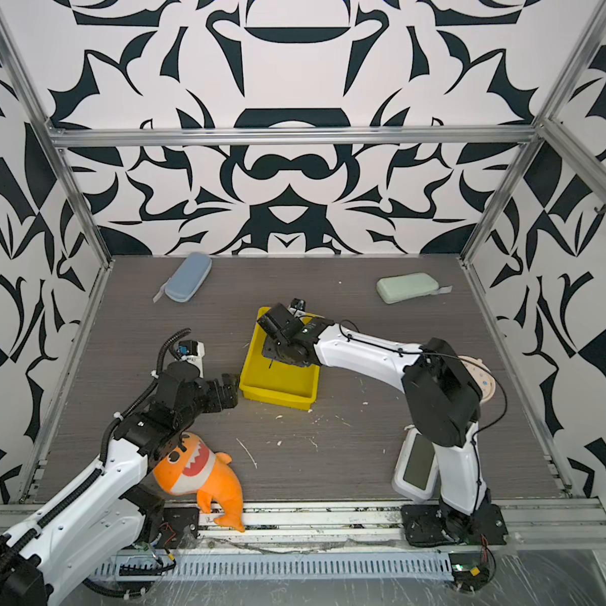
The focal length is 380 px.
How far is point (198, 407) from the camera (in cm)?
70.8
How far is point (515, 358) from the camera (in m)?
1.05
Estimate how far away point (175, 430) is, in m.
0.62
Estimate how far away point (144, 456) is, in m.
0.56
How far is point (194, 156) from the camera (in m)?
1.02
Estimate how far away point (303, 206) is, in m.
1.14
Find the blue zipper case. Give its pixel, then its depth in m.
(184, 283), 1.139 m
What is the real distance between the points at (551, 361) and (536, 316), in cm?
11.3
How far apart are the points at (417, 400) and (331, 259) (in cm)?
80.2
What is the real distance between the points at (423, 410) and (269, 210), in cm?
78.6
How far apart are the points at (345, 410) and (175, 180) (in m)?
0.76
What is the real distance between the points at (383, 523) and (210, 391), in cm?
43.8
